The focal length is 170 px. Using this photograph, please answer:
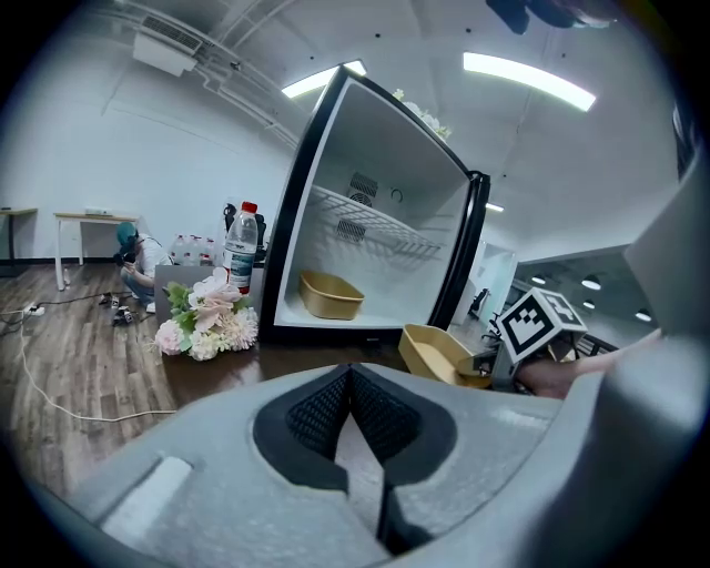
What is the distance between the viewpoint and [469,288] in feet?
1.343

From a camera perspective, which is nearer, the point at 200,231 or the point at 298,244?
the point at 298,244

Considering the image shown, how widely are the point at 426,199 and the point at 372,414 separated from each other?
1.826 feet

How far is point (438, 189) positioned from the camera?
42.2 centimetres

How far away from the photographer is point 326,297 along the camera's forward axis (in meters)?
0.275

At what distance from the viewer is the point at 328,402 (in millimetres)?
80

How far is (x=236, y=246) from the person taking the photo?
288 millimetres

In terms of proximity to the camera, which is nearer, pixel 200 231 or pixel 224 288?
pixel 224 288

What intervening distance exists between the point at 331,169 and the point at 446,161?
294 millimetres

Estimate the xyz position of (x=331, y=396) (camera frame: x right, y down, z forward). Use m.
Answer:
(-0.012, 0.065, 0.082)

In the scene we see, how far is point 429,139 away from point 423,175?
0.466 ft

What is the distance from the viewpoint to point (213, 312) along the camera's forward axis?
181 mm

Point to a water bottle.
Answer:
[240, 246]

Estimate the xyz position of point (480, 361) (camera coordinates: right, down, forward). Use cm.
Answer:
(18.7, 11.6, 19.3)

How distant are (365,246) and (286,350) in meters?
0.376

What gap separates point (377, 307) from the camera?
1.455 ft

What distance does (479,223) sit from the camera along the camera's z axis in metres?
0.361

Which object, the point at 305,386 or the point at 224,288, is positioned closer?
the point at 305,386
